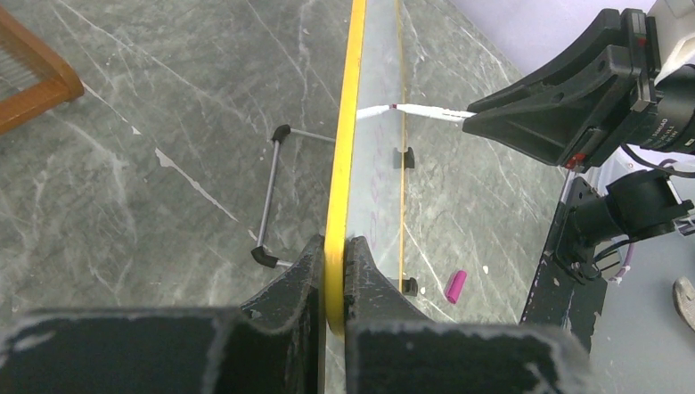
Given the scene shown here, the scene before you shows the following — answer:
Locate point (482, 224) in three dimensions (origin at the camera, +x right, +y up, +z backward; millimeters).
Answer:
(181, -36, -511)

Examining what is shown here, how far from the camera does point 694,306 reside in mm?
658

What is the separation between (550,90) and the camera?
267mm

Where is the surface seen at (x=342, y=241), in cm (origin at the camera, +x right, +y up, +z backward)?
(-0.1, -1.4, -12.3)

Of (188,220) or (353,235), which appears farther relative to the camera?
(188,220)

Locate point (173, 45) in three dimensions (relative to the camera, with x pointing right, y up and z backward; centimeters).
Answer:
(-18.3, 16.0, -40.7)

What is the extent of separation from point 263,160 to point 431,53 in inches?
14.30

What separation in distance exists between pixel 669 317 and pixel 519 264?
0.340m

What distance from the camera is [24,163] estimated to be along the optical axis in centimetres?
30.5

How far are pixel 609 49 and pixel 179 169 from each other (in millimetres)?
345

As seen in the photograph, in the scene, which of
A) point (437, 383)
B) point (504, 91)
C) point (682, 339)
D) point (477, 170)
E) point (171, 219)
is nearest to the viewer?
point (437, 383)

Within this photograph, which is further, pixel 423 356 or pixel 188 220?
pixel 188 220

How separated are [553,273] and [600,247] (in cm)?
13.8

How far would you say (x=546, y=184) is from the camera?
2.014 feet

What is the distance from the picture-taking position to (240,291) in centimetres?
33.9

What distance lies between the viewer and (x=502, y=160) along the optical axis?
58.6cm

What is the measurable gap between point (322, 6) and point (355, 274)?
20.63 inches

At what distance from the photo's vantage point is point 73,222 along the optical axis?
0.996 feet

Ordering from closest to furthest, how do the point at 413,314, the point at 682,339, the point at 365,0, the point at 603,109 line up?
the point at 413,314
the point at 365,0
the point at 603,109
the point at 682,339

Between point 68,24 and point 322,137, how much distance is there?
264 millimetres

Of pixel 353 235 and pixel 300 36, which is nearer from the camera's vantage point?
pixel 353 235

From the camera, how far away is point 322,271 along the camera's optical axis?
0.104m

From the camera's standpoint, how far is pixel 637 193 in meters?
0.485
